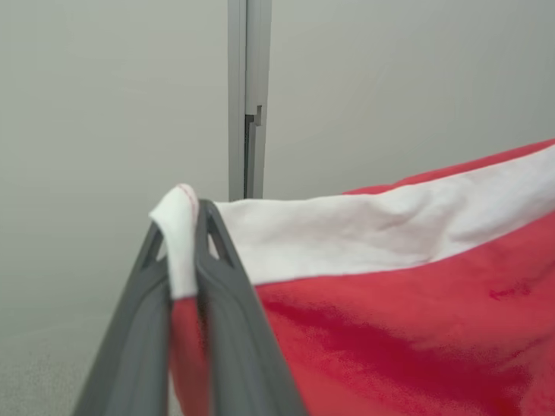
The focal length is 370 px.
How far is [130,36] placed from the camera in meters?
0.48

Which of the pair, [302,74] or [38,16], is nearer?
[38,16]

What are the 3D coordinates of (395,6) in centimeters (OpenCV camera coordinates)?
(19.5, -33.7, 65.4)

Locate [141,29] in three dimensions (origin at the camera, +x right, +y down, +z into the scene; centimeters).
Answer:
(-18.7, -25.1, 48.6)

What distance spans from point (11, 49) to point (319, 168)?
0.54 m

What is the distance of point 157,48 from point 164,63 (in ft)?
0.08

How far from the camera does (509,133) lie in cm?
91.6

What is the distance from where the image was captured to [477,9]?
73.6 centimetres

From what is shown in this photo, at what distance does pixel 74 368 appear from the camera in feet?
0.95

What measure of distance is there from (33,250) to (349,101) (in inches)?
23.51

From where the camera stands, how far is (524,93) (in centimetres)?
88.4

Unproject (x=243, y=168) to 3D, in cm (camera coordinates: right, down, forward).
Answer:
(-6.0, -7.0, 66.1)

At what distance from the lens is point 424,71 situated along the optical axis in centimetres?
73.9

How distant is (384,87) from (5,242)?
0.70 meters

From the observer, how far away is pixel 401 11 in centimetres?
66.3

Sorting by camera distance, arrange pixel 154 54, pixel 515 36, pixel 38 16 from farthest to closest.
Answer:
pixel 515 36, pixel 154 54, pixel 38 16

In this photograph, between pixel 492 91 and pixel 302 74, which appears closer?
pixel 302 74

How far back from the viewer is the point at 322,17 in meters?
0.60

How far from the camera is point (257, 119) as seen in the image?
2.068 feet

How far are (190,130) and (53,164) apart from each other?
0.22 meters

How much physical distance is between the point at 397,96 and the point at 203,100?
14.66 inches

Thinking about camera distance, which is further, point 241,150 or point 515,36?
point 515,36

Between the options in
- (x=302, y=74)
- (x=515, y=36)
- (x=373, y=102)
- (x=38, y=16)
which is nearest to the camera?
(x=38, y=16)
